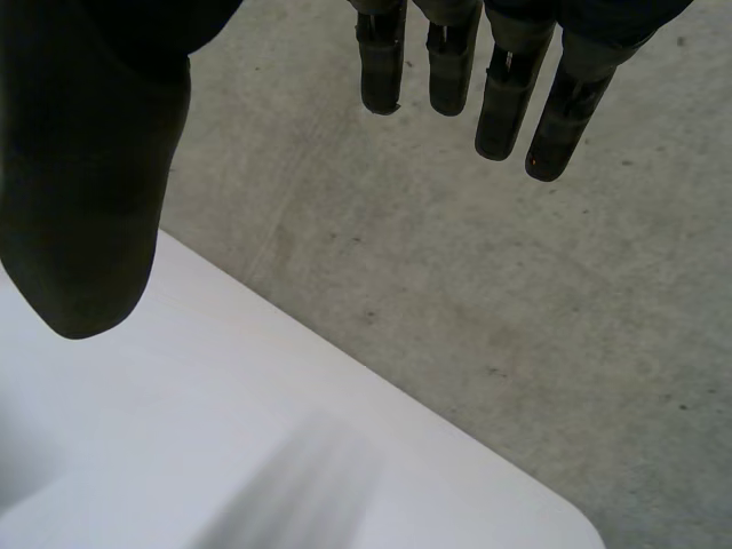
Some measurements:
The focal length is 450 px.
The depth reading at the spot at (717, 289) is 57 cm.
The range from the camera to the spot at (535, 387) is 66 cm.
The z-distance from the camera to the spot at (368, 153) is 67 cm.
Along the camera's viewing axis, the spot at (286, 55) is 68 cm out.
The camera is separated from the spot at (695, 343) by 59 cm.
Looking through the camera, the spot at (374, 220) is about 69 cm away.
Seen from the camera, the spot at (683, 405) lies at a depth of 60 cm.
